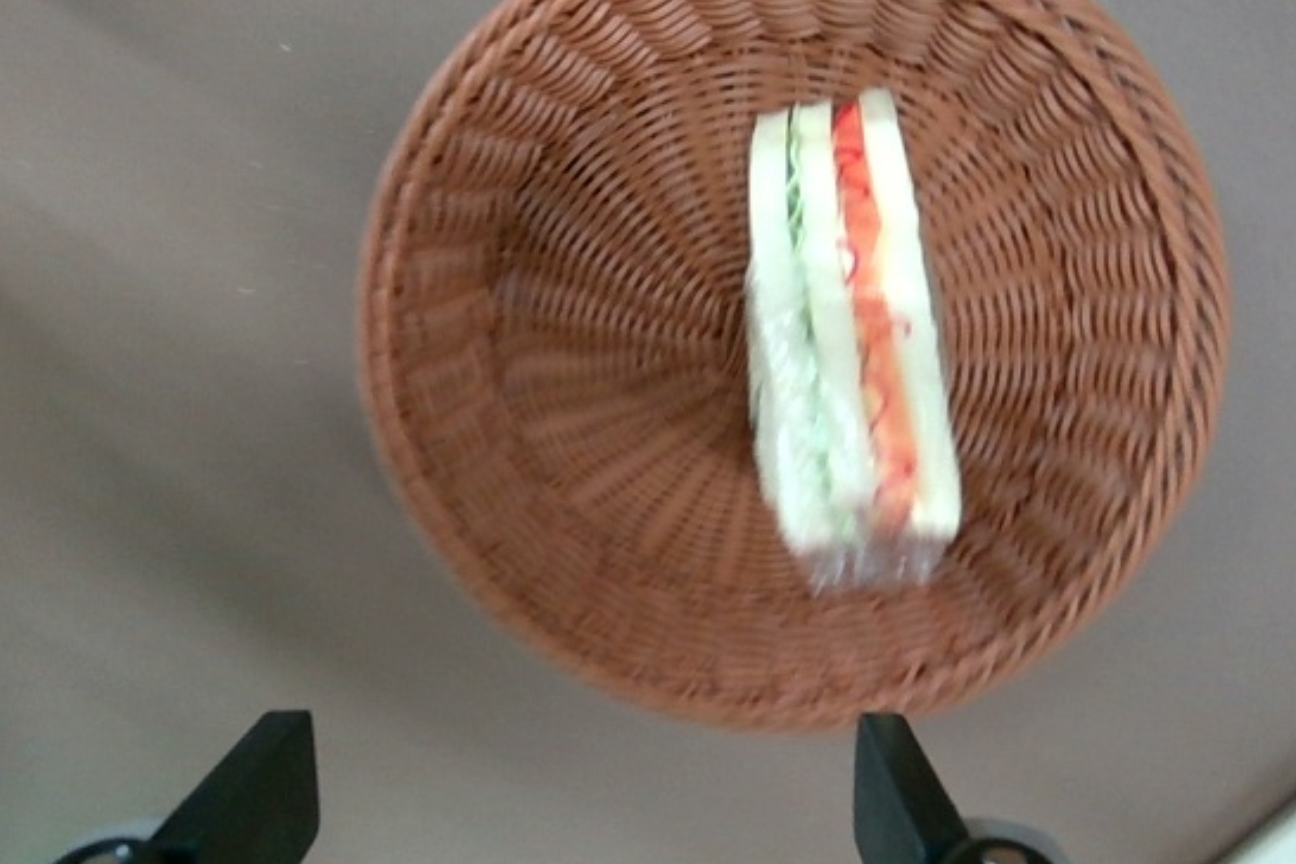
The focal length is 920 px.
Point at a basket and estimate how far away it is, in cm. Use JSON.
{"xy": [516, 326], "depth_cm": 36.7}
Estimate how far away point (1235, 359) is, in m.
0.346
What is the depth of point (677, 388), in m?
0.364
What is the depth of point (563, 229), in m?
0.350
